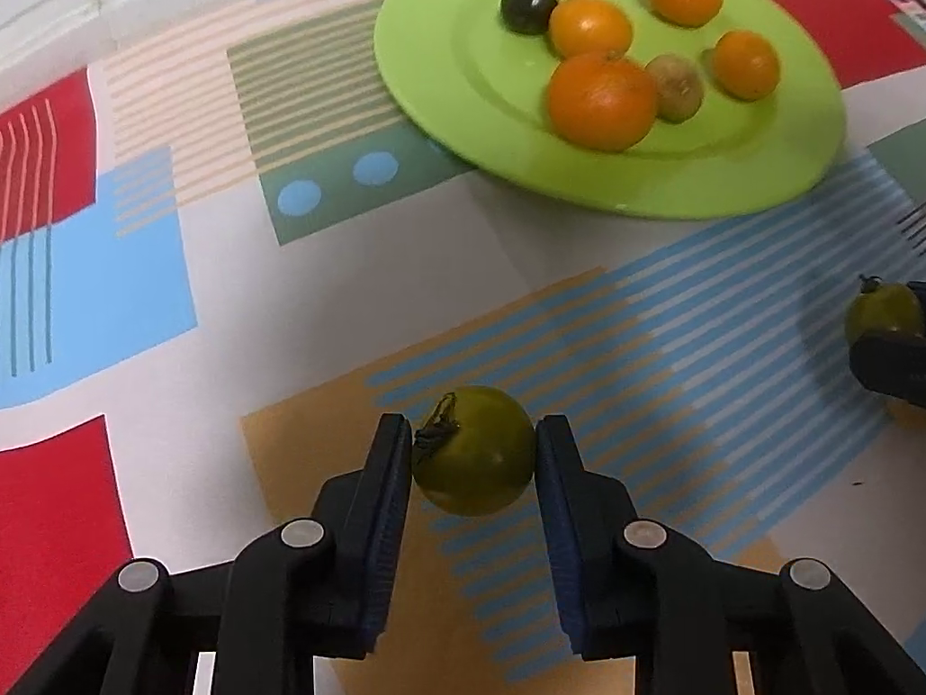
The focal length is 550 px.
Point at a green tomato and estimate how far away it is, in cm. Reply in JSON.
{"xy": [476, 441], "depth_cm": 10.7}
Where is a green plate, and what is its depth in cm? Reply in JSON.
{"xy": [461, 76], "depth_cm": 21.1}
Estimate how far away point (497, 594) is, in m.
0.129
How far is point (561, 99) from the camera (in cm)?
17.9
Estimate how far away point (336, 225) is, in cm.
18.9
